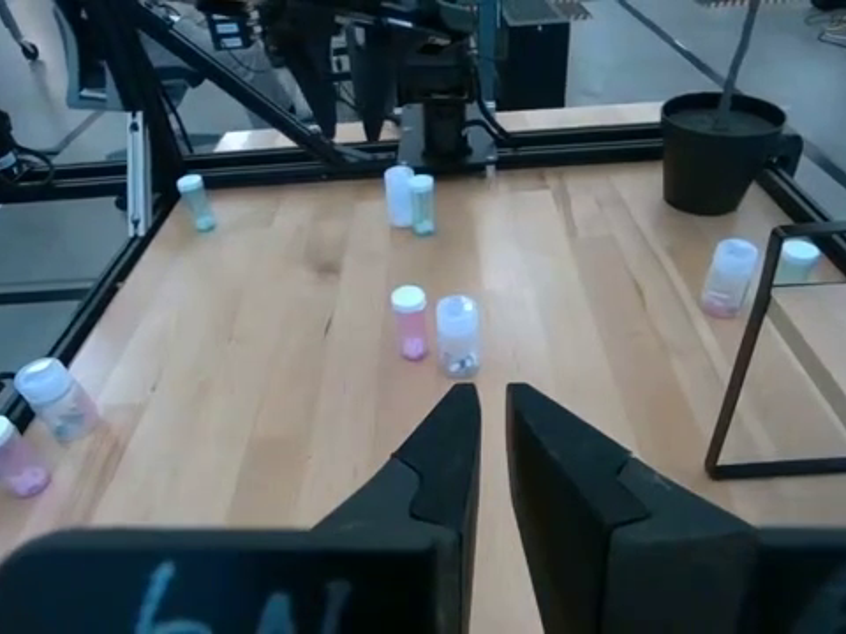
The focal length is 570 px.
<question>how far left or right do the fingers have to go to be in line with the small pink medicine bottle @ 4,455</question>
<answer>left by 30.1 cm</answer>
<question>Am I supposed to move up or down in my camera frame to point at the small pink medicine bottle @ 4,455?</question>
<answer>down</answer>
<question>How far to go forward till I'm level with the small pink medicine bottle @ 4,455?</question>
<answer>22.2 cm</answer>
